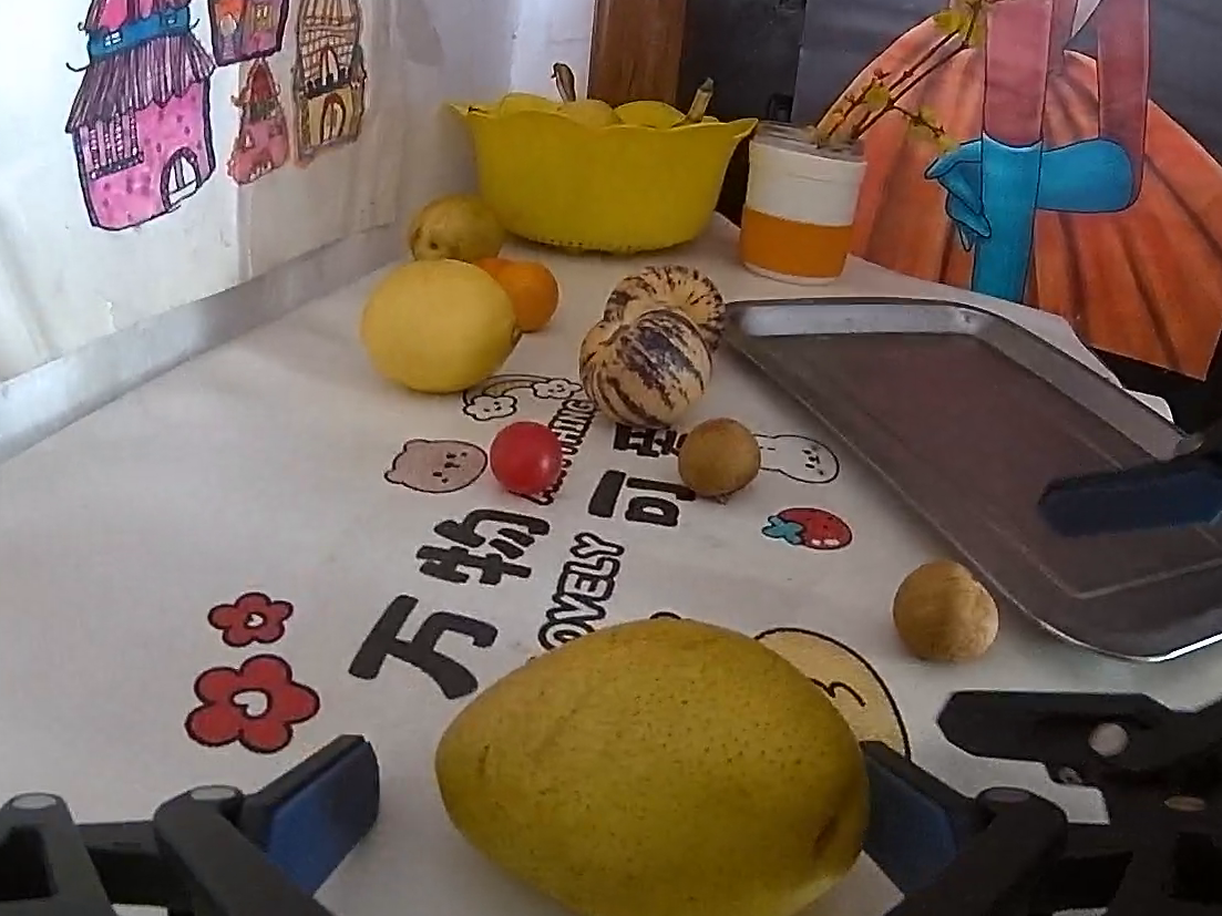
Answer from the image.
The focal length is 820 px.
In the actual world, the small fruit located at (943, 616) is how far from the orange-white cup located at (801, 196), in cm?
38.9 cm

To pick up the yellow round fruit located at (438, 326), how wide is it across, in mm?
55 mm

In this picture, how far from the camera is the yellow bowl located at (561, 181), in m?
0.477 m

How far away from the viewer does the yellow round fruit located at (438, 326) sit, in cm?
29.6 cm

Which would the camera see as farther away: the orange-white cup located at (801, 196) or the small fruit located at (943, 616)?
The orange-white cup

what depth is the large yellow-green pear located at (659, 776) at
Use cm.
11.3 cm

